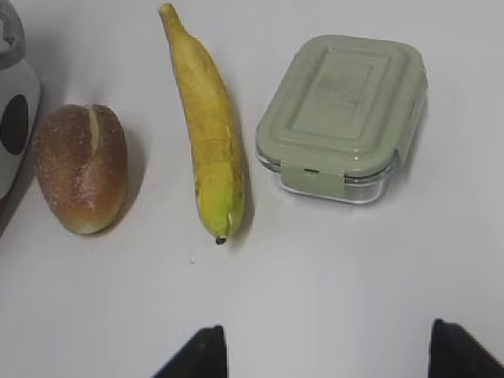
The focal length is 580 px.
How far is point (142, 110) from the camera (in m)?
0.525
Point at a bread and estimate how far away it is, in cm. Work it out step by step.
Pixel: (78, 143)
Opposite edges: (80, 106), (80, 233)
Apparent span = 233 − 106 = 127 px
True span ≈ 9.7 cm
Depth = focal length × true span / apparent span = 580 × 9.7 / 127 = 44.3 cm
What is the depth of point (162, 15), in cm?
46.2
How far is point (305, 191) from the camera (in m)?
0.419
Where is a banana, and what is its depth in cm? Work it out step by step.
Pixel: (209, 116)
Opposite edges: (188, 124), (234, 115)
Apparent span = √((234 − 188)² + (124 − 115)²) = 47 px
True span ≈ 3.7 cm
Depth = focal length × true span / apparent span = 580 × 3.7 / 47 = 45.7 cm
